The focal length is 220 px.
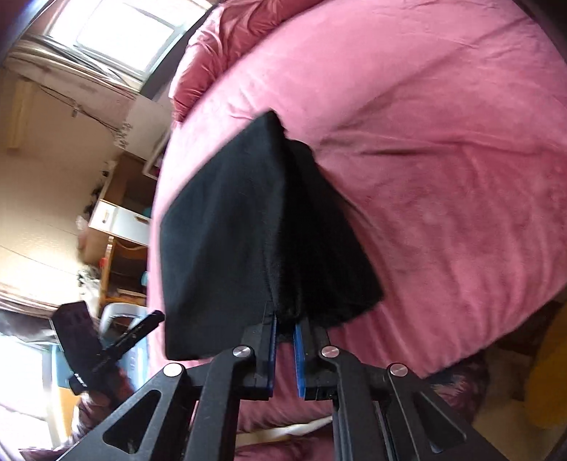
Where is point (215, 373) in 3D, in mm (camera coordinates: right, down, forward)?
(-23, 48, 61)

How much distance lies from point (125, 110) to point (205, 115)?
4.698ft

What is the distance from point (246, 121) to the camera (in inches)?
16.42

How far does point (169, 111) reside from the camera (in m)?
1.54

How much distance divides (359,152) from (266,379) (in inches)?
8.44

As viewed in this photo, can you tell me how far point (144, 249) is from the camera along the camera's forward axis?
4.645 feet

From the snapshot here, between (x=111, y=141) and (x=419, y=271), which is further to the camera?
(x=111, y=141)

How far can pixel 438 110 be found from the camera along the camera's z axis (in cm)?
15.3

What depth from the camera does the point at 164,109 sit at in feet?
4.96

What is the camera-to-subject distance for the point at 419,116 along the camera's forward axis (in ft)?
0.55

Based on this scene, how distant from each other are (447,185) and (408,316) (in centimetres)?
10.6

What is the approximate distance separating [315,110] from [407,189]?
7.24 inches

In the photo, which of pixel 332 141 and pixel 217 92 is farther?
pixel 217 92

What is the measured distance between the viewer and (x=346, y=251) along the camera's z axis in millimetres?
150

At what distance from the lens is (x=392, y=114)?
0.19 m

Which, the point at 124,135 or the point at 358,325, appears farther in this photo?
the point at 124,135

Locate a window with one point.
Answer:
(114,31)

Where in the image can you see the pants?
[248,231]

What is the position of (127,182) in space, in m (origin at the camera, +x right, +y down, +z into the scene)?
(-1.636, -0.542, 1.898)
